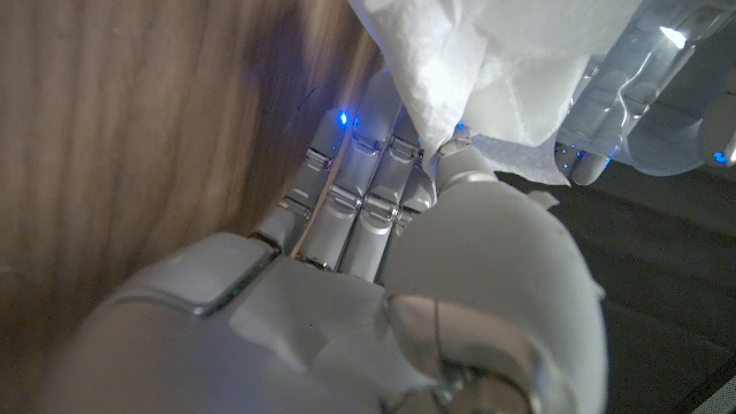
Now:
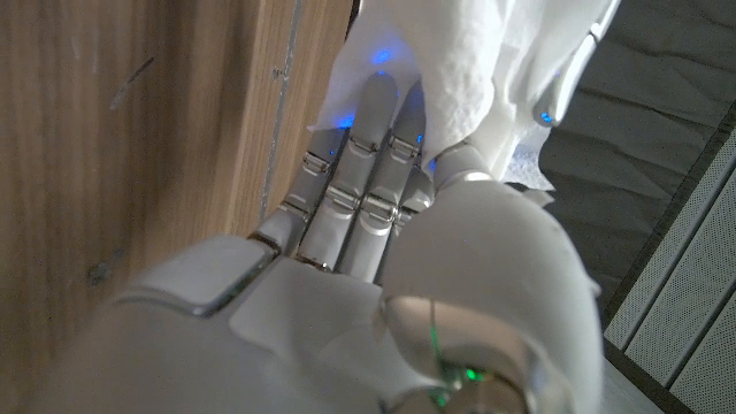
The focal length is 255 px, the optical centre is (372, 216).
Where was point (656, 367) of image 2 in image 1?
out of view
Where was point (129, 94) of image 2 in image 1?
[295, 115]
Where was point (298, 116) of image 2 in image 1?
hidden
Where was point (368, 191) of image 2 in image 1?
moved
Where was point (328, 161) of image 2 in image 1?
moved
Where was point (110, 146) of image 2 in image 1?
[276, 158]
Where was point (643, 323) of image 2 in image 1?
out of view
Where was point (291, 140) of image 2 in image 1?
hidden
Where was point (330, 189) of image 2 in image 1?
moved
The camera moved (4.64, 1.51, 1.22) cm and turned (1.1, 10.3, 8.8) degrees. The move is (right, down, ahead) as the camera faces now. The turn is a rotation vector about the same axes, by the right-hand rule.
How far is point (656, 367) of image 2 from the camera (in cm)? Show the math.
Match in image 1: out of view, so can't triangulate
Estimated depth ≈ 107.9 cm
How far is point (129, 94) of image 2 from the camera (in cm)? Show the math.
Match in image 1: (295, 115)
Lens distortion: small, but non-square pixels can throw off triangulation
Estimated depth ≈ 13.8 cm
